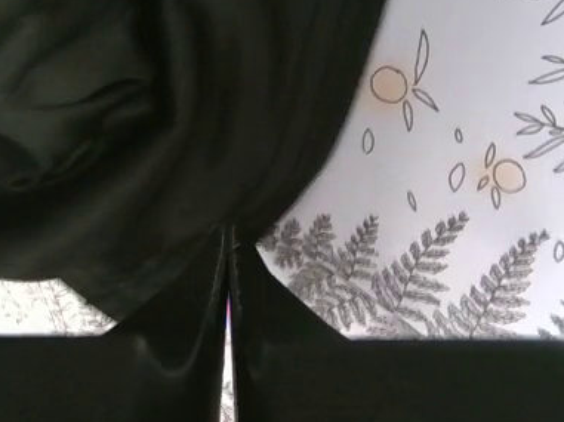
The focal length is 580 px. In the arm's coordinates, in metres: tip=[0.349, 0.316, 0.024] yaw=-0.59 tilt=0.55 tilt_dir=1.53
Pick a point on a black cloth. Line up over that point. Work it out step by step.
Black cloth: pixel (65, 31)
Going straight down, the gripper lands at: (238, 221)
Error right in the image ~ -0.031 m
Error up in the image ~ 0.053 m
Image right, in the arm's axes = (cos(yaw), sin(yaw)) = (cos(-0.59), sin(-0.59)) = (0.831, -0.556)
Image up, in the arm's axes = (-sin(yaw), cos(yaw)) = (0.556, 0.831)
Move = error right * image right + error up * image up = -0.031 * (0.831, -0.556) + 0.053 * (0.556, 0.831) = (0.004, 0.061) m
Target = tip + move = (0.349, 0.316) + (0.004, 0.061) = (0.353, 0.377) m
Distance to move = sqrt(0.004**2 + 0.061**2) = 0.061 m
Lined up to begin with (within 0.02 m)? 0.061 >= 0.02, so no
